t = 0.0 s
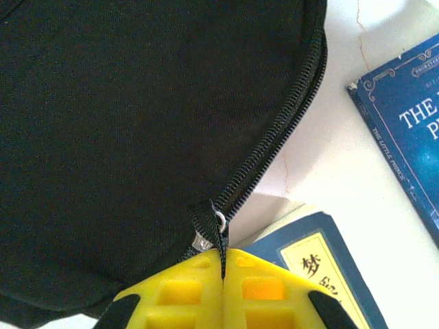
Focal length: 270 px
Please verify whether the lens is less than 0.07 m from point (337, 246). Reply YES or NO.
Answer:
NO.
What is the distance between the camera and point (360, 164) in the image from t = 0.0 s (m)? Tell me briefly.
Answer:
About 0.222 m.
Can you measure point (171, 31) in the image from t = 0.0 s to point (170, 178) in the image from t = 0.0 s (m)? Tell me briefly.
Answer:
Straight line: 0.096 m.
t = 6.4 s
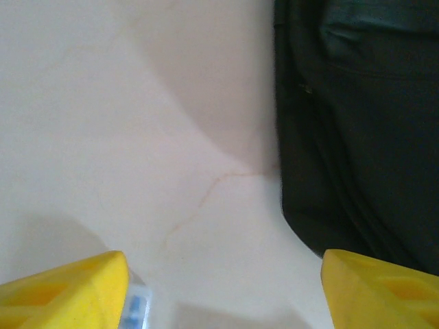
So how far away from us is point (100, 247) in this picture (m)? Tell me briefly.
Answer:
I'd say 0.199 m.
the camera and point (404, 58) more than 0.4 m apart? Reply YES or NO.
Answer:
NO.
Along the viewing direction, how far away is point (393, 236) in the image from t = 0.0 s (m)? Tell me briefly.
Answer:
It's roughly 0.220 m from the lens.
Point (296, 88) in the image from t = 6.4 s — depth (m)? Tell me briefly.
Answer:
Looks like 0.199 m.
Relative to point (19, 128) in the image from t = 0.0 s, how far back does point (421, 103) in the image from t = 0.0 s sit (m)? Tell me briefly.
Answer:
0.068 m farther.
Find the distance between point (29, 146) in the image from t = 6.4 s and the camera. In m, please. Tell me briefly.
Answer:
0.200 m.
